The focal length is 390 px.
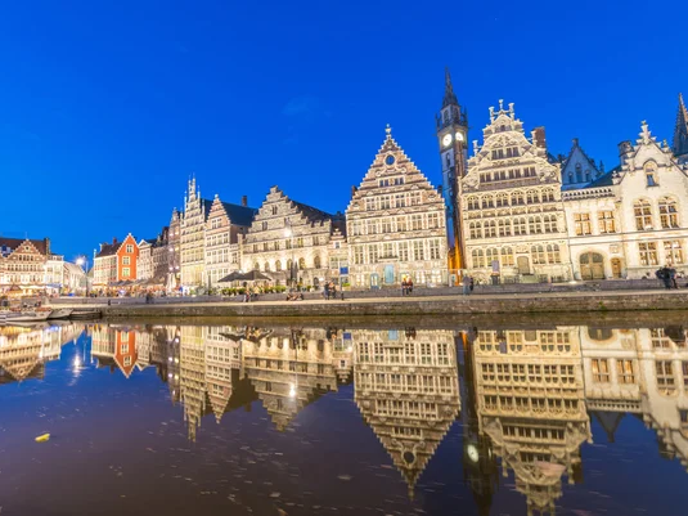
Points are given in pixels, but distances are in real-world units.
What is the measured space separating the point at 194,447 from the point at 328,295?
1074 inches

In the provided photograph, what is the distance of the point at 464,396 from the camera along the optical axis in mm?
7916

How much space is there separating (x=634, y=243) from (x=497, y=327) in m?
28.5

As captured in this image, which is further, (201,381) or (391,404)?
(201,381)

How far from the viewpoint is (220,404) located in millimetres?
8131

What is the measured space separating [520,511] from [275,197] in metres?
52.0

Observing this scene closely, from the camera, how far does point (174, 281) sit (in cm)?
6720

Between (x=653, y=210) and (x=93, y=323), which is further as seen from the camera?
(x=653, y=210)

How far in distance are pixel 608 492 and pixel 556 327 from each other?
15319mm

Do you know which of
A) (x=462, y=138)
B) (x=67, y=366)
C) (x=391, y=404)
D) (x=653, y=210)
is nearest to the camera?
(x=391, y=404)

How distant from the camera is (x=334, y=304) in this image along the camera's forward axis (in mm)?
26711

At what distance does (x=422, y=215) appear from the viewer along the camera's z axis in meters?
42.6

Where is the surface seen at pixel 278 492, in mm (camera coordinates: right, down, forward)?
(-741, 2637, 4330)

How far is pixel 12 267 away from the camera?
255ft

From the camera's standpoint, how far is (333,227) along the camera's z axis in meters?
50.9

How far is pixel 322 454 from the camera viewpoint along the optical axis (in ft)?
17.7

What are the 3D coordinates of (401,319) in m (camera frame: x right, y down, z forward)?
(3.55, 3.80, 23.85)

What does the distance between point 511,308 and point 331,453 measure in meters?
20.1

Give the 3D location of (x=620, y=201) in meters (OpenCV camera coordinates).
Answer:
(27.01, -5.53, 38.45)

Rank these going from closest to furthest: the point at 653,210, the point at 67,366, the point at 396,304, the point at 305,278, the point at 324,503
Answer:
1. the point at 324,503
2. the point at 67,366
3. the point at 396,304
4. the point at 653,210
5. the point at 305,278

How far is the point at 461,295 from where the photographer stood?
2925 centimetres

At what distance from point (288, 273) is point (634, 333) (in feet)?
129

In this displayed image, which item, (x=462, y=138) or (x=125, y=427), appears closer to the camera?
(x=125, y=427)
